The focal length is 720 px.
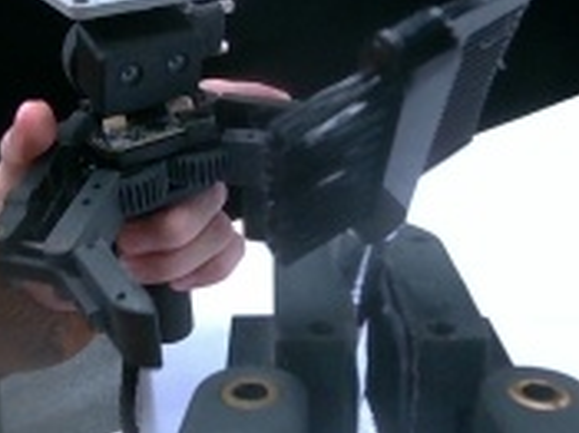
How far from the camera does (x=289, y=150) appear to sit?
7.0 centimetres

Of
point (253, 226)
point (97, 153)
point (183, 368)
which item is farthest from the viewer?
point (183, 368)

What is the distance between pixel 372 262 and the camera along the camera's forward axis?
9.6cm

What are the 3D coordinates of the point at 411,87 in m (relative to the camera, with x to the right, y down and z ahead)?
(0.013, -0.013, 0.074)

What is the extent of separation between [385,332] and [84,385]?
5.742 feet

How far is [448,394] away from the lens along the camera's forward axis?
0.078 m

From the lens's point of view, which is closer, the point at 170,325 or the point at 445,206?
the point at 170,325

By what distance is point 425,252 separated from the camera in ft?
0.313

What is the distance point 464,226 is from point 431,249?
14.96 inches

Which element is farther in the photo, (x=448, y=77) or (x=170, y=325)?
(x=170, y=325)

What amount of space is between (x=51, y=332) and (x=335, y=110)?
1.019 ft

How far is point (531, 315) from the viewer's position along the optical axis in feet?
1.201

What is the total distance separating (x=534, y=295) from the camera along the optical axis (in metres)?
0.378

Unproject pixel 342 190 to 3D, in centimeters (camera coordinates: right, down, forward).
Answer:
(0.6, -0.3, 7.8)

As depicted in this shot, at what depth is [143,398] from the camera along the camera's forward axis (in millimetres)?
407

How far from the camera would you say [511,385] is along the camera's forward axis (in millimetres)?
72

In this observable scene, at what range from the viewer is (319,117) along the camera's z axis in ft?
0.233

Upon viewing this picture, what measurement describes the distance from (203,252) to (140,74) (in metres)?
0.079

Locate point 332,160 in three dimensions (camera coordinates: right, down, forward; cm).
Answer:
(0.4, -0.6, 7.5)

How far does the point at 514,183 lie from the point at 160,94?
0.983 ft

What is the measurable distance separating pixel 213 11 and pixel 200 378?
0.714ft

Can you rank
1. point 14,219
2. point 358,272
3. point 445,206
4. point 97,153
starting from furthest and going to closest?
point 445,206 → point 97,153 → point 14,219 → point 358,272

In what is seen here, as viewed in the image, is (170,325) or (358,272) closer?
(358,272)
